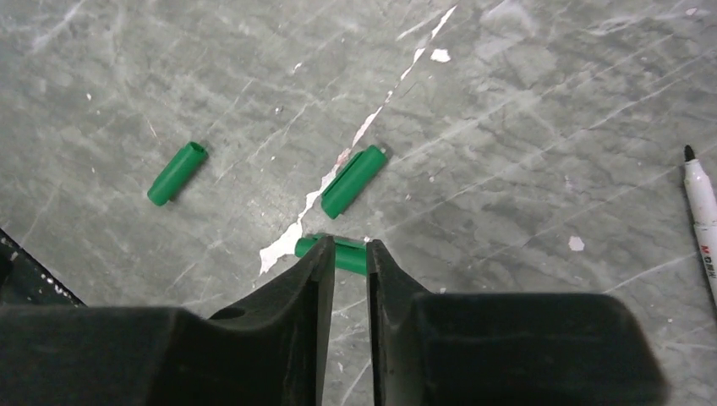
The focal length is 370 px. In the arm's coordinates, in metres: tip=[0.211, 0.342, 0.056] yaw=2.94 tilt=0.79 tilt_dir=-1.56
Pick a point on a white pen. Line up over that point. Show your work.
White pen: at (697, 186)
Spot straight below the gripper: (373, 227)
Gap right in the picture: about 0.143 m
Gap up in the picture: about 0.024 m
Picture right, in the arm's axes = (cos(yaw), sin(yaw)) = (cos(2.94), sin(2.94)) = (-0.980, 0.200)
Picture up, in the arm's axes = (-sin(yaw), cos(yaw)) = (-0.200, -0.980)
Move = gap right * picture right + gap up * picture up = 0.143 * (-0.980, 0.200) + 0.024 * (-0.200, -0.980) = (-0.145, 0.005) m
Target = tip + move = (0.211, 0.342) + (-0.145, 0.005) = (0.066, 0.347) m
Length of the move = sqrt((-0.145)^2 + 0.005^2) = 0.145 m
Lined up before the move (within 0.02 m)? 0.145 >= 0.02, so no
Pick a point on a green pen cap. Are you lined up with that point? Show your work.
Green pen cap: at (172, 178)
Spot straight below the gripper: (373, 227)
Gap right in the picture: about -0.114 m
Gap up in the picture: about 0.027 m
Picture right, in the arm's axes = (cos(yaw), sin(yaw)) = (cos(2.94), sin(2.94)) = (-0.980, 0.200)
Picture up, in the arm's axes = (-sin(yaw), cos(yaw)) = (-0.200, -0.980)
Move = gap right * picture right + gap up * picture up = -0.114 * (-0.980, 0.200) + 0.027 * (-0.200, -0.980) = (0.106, -0.049) m
Target = tip + move = (0.211, 0.342) + (0.106, -0.049) = (0.317, 0.293) m
Length of the move = sqrt(0.106^2 + (-0.049)^2) = 0.117 m
Lined up (within 0.02 m)? 0.117 >= 0.02, so no
